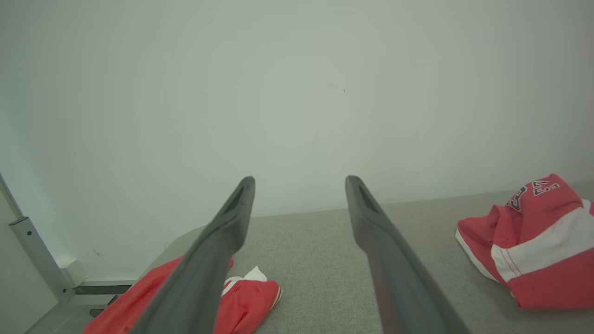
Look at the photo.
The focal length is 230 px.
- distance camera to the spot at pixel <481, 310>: 23 centimetres
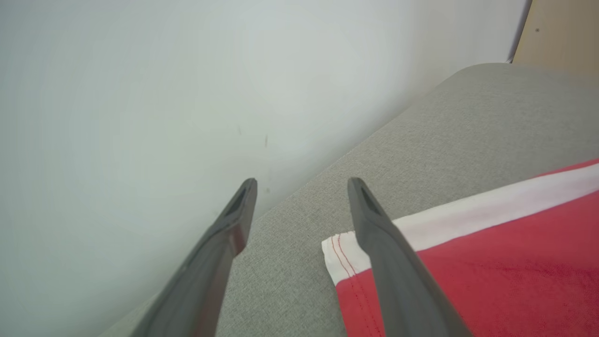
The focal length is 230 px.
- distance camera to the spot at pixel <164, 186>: 30 centimetres
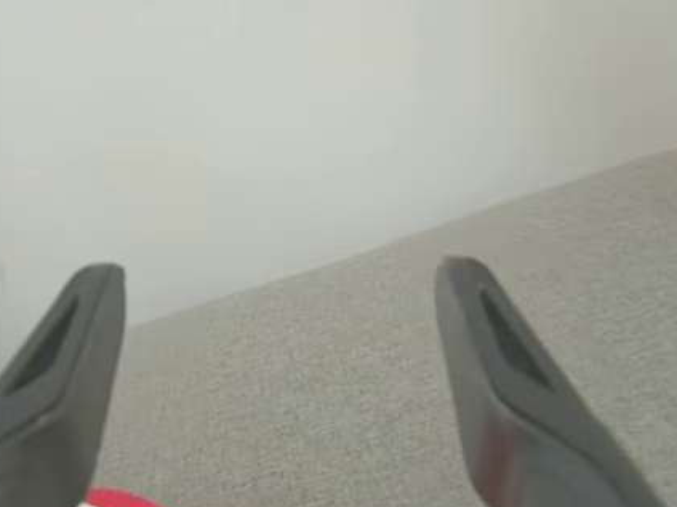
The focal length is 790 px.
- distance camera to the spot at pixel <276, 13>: 52 centimetres
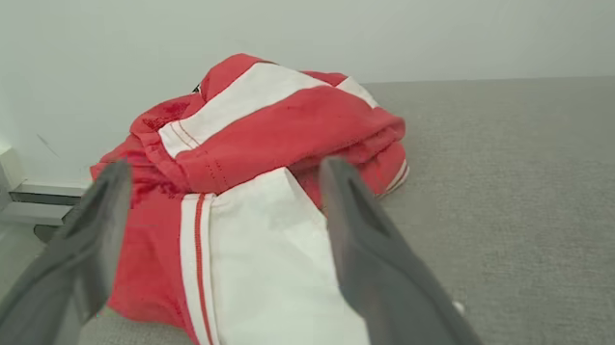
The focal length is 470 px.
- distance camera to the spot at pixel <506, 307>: 26 centimetres
